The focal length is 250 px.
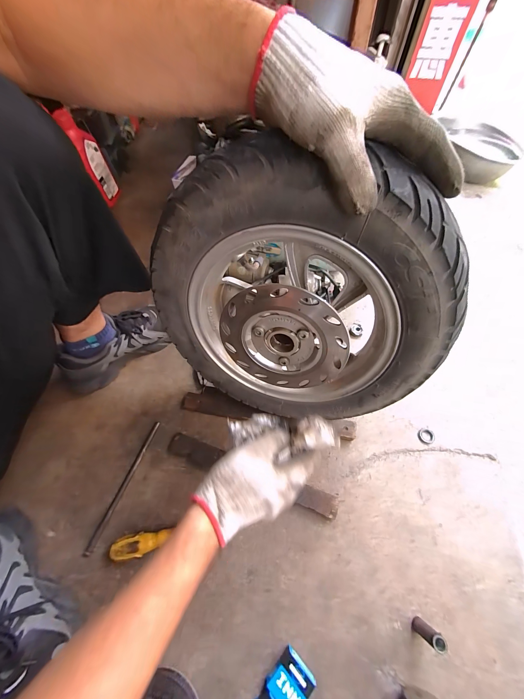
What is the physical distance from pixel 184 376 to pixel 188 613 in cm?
40.0

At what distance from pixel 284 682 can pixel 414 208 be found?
58.0 centimetres

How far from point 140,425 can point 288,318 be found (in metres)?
0.403

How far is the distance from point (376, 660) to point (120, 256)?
2.240 ft

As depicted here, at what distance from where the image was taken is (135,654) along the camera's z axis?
6.47 inches

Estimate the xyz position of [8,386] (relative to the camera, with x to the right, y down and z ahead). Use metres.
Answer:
(-0.308, 0.047, 0.305)

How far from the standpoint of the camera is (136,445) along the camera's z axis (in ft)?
1.607

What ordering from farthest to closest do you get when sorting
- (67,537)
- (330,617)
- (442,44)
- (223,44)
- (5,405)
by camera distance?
(442,44) → (67,537) → (330,617) → (5,405) → (223,44)

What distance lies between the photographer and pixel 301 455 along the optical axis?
26.8 centimetres

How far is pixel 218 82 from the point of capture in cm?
20.2

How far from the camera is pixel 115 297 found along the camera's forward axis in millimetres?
658

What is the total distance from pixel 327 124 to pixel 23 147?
0.717 ft

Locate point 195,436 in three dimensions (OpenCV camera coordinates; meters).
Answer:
(-0.134, 0.177, 0.496)

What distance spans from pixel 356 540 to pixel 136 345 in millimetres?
557

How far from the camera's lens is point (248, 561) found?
0.393 m

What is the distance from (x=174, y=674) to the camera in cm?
32.6

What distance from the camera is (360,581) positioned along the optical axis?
37.2cm

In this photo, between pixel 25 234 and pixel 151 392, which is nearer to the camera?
pixel 25 234

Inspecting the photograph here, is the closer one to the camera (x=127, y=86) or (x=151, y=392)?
(x=127, y=86)

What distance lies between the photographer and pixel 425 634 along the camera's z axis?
1.047 ft

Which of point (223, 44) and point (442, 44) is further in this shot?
point (442, 44)

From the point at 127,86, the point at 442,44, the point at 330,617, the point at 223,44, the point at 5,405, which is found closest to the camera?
the point at 223,44

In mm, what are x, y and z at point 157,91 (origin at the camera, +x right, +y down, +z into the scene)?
(-86, -212, 217)
